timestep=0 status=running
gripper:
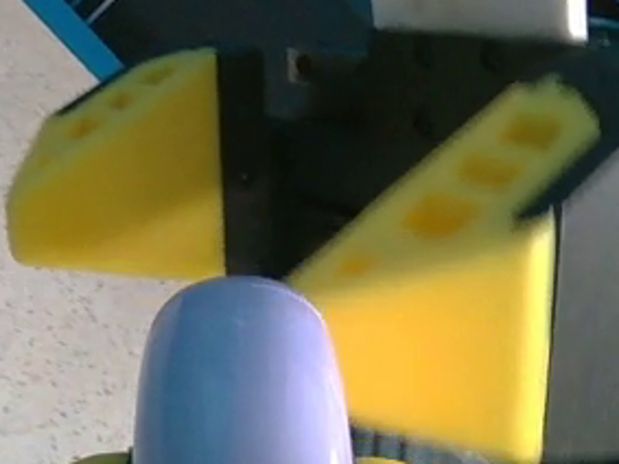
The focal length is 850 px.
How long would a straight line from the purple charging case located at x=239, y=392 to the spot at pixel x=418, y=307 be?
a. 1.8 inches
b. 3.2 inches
a.
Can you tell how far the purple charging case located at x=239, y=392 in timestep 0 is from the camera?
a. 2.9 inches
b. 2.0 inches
a.
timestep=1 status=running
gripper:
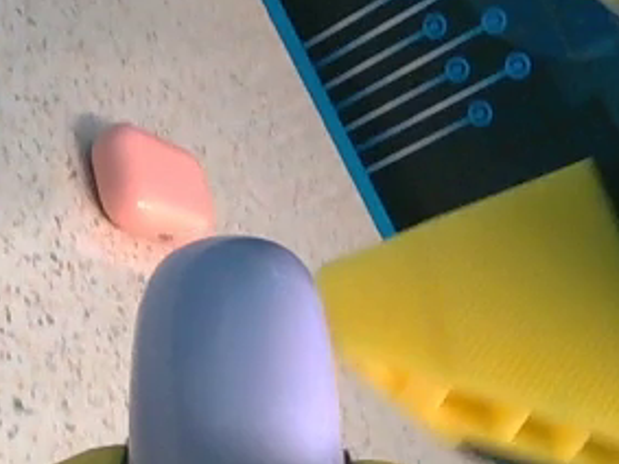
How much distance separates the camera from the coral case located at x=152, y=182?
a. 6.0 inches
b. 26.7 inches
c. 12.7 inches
c.
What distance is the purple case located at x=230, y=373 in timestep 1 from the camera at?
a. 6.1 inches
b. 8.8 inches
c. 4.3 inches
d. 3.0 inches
d.
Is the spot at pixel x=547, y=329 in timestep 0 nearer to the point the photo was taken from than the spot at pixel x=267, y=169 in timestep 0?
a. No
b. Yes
b.
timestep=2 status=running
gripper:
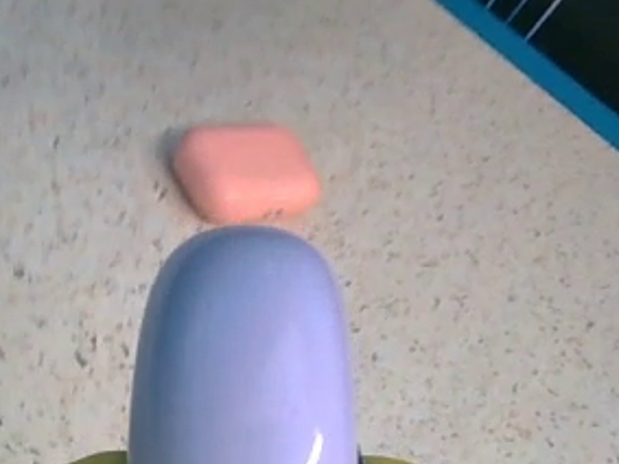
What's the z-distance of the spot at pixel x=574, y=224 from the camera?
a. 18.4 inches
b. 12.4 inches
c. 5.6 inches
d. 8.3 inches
a.
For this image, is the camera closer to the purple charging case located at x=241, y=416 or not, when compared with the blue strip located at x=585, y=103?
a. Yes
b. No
a.
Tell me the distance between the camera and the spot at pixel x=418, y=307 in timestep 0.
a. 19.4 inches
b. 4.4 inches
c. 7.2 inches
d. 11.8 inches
b.
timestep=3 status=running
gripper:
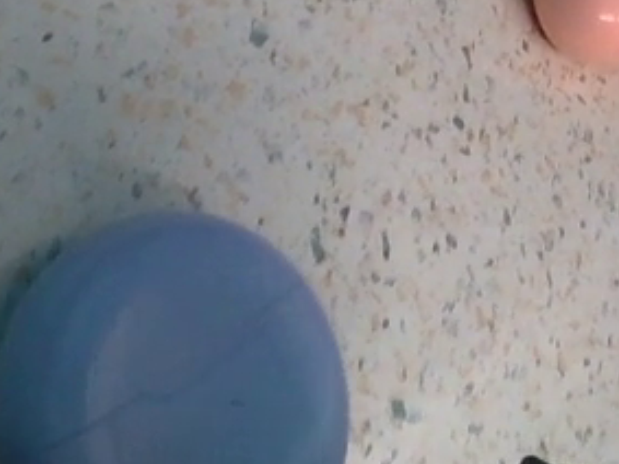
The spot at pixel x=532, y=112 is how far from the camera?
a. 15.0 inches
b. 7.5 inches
b.
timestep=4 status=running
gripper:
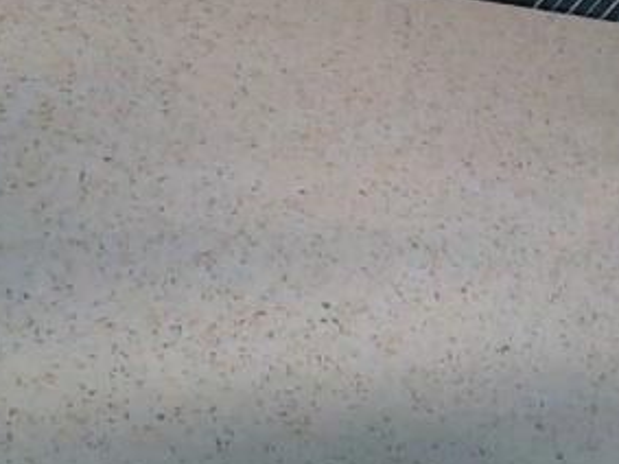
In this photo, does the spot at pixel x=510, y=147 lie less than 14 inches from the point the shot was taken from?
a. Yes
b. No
b.
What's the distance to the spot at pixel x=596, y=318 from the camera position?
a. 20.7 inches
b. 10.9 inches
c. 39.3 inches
a.
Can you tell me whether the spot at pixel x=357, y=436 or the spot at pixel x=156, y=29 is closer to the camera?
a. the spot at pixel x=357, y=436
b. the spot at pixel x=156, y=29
a.
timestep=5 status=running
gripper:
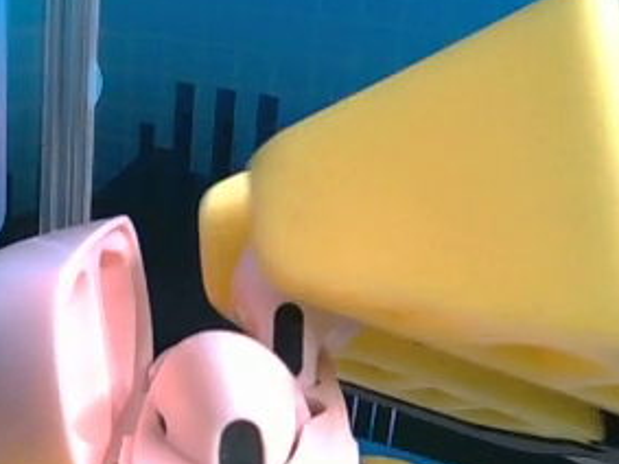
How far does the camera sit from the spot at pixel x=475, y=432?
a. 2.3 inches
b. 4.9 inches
b.
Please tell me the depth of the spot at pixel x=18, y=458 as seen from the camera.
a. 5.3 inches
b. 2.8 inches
b.
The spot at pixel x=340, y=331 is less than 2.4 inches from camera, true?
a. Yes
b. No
b.
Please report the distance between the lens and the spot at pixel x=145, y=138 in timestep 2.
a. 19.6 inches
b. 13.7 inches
b.
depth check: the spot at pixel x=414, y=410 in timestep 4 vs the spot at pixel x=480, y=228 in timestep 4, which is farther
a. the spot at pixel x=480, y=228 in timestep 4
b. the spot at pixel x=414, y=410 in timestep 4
a.
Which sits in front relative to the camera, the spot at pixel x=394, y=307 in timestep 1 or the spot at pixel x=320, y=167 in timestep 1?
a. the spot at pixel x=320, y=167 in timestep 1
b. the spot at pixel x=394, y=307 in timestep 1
b.
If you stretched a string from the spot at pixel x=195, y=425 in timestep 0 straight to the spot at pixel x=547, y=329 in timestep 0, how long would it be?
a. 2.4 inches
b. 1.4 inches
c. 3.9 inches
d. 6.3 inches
a.
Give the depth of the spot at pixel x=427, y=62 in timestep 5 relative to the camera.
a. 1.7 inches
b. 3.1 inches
b.
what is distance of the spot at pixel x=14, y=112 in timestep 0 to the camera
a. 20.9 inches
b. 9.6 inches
a.
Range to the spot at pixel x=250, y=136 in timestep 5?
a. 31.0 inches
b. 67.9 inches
a.
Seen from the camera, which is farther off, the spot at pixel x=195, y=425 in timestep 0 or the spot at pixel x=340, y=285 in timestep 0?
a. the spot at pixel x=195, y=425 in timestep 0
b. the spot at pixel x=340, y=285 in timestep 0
b.
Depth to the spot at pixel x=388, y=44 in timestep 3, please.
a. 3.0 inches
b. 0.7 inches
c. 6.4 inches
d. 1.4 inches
c.
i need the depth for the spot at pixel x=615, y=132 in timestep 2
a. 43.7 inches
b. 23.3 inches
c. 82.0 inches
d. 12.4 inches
b.
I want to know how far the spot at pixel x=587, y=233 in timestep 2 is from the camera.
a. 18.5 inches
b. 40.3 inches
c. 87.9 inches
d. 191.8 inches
a.
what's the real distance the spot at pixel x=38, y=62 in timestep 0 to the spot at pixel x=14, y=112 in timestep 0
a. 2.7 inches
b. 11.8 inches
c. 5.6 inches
a.
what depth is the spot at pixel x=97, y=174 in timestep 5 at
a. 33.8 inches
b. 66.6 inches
a.
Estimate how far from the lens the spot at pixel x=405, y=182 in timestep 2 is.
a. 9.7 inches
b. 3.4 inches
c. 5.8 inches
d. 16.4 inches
d.
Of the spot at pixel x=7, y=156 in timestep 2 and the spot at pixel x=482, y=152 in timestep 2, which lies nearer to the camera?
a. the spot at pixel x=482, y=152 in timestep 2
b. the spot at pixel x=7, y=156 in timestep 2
b.
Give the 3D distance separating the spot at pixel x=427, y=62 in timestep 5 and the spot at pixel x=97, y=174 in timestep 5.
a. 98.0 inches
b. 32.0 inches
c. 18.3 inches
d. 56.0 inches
b.
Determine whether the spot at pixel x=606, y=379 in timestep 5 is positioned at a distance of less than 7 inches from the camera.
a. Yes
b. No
a.
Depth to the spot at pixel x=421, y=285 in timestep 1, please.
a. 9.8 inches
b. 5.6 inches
b.
